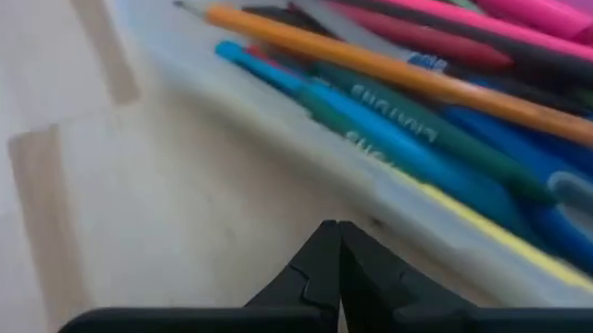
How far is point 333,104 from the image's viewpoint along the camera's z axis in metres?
0.114

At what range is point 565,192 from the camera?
0.101 meters

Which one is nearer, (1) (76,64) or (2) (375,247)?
(2) (375,247)

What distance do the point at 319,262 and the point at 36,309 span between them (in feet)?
0.272

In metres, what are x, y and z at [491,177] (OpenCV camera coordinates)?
(0.059, 0.003, 0.104)

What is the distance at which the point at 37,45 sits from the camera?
0.134 m

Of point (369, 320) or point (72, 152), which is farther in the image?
point (72, 152)

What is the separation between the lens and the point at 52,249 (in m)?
0.105

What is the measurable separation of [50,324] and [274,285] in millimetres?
74

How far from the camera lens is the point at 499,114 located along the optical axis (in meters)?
0.105

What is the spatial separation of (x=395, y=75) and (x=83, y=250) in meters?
0.109

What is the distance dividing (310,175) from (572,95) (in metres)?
0.086

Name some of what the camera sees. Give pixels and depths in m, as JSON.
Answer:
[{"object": "school supplies", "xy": [433, 105], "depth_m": 0.110}]

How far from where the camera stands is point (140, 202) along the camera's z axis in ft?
0.373

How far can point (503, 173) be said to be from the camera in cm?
10.3

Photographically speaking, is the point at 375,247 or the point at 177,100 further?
the point at 177,100

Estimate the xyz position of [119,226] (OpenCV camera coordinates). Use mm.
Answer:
(-55, 19, 110)

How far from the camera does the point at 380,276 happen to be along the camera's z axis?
69 millimetres
